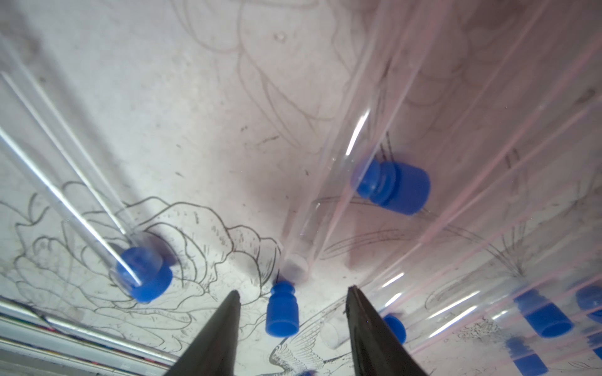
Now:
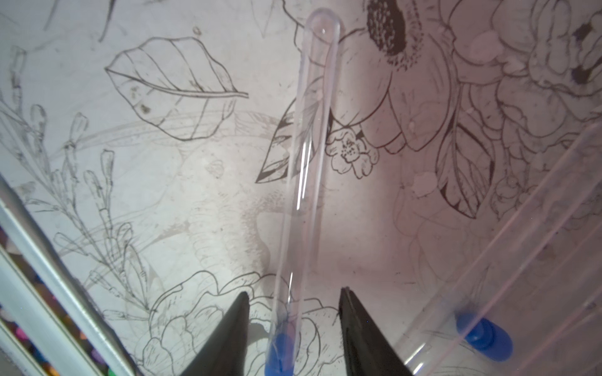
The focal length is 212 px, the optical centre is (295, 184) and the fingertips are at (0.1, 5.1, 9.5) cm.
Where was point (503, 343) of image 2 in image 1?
[413, 186]
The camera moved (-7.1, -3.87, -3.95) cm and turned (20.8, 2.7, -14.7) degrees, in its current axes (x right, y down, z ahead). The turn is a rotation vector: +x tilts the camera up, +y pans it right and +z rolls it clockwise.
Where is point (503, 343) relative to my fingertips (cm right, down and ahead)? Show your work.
Match in image 1: (413, 186)
Lens distortion: small
With the camera's turn undone = (413, 186) rotated by (-20.8, -2.7, 14.7) degrees = (396, 297)
Disparity in x = 396 - 503 = -107 px
Pixels from centre = 396 - 295 = 101 px
Depth = (focal length * move right - pixels from centre * move ahead) / disparity = (212 * (-7.1) - 101 * (-3.95)) / (-107) = (-1505.2 - (-398.95)) / (-107) = -1106.25 / (-107) = 10.3 cm
Right of the camera ~ 10.1 cm
Down from the camera ~ 7.2 cm
Offset = (right, down, depth) - fingertips = (10.1, 7.2, 10.3) - (0.1, 5.1, 9.5) = (10.0, 2.1, 0.8) cm
Would closing now pinch that exact spot? no
